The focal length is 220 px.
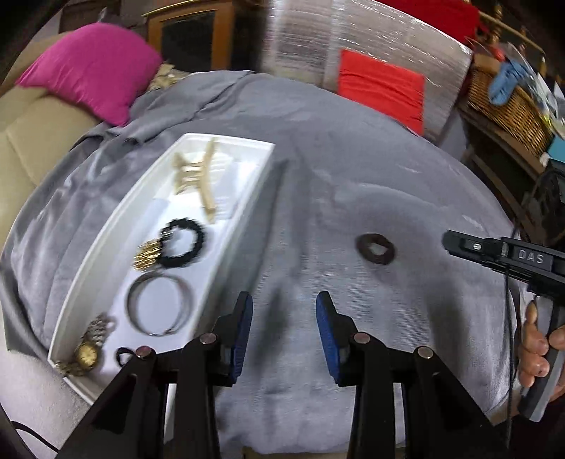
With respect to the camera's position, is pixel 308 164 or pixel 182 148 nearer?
pixel 182 148

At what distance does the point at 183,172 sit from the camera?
0.724ft

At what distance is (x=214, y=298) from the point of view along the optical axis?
165mm

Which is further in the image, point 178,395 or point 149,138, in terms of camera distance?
point 149,138

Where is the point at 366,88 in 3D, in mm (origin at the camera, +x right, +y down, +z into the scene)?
(342, -620, 660)

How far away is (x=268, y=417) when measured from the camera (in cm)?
12.8

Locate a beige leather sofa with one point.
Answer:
(32,134)

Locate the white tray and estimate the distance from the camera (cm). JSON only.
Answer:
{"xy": [244, 198], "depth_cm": 20.4}

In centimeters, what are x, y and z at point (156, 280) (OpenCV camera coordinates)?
(-12.0, 3.7, 18.1)

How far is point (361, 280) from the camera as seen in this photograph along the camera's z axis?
0.684 feet

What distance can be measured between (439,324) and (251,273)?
0.710 feet

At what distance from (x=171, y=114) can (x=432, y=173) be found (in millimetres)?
654

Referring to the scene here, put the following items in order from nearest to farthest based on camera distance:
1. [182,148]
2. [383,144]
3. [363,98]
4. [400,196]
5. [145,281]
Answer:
[145,281], [182,148], [400,196], [383,144], [363,98]

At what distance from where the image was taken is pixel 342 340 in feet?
0.246

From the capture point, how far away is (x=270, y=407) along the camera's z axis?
0.133 meters

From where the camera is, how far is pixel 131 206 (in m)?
0.198

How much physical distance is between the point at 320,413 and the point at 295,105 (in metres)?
0.629

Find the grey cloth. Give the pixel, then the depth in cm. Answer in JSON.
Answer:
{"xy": [353, 198], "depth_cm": 30.5}

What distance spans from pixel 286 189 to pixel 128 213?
187 millimetres

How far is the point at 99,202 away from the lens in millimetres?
236
